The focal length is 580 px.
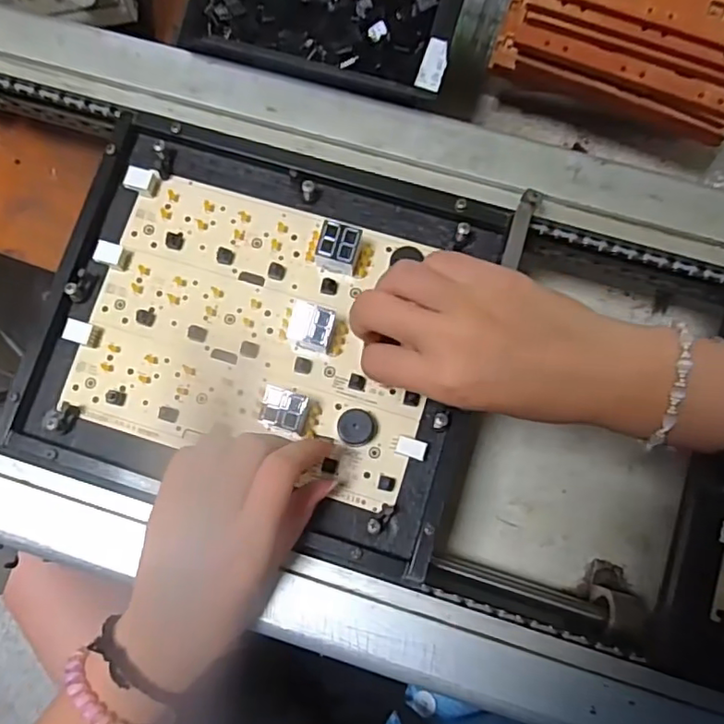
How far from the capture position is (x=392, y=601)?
31.9cm

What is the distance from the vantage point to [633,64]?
1.342ft

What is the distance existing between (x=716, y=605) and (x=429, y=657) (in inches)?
6.45

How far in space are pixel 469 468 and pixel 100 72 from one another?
14.94 inches

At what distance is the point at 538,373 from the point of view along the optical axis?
0.27 meters

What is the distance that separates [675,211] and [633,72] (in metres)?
0.11

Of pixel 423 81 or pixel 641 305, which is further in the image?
pixel 641 305

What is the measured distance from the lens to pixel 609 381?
10.69 inches

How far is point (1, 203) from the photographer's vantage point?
48.6cm

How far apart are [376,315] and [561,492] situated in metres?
0.25

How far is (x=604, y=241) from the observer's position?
1.253 ft

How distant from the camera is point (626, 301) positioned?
47.5 cm

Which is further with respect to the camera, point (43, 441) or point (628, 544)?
point (628, 544)

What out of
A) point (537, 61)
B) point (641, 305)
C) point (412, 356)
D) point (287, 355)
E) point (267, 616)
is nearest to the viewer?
point (412, 356)

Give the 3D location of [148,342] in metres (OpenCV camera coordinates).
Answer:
(-0.134, -0.011, 0.358)

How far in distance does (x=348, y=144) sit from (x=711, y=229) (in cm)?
22.6

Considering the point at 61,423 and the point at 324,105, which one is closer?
the point at 61,423

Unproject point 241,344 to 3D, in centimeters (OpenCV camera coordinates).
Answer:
(-7.6, -0.9, 36.0)

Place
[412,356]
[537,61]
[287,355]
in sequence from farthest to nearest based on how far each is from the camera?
[537,61]
[287,355]
[412,356]

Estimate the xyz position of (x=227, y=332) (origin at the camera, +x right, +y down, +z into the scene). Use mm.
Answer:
(-85, -17, 361)

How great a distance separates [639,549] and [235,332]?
0.33 meters

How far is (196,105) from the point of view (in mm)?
387

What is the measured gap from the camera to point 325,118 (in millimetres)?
385
